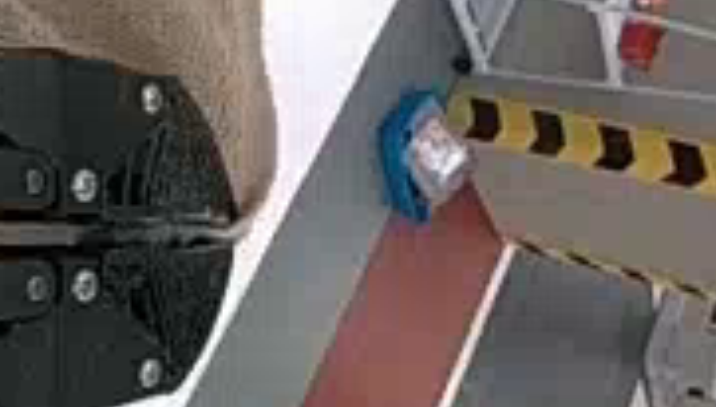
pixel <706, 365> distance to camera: 6.39 m.
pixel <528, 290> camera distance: 3.41 m.
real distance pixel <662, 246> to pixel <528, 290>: 1.03 m.
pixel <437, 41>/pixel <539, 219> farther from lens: Pixel <539, 219>.
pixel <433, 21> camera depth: 2.22 m.
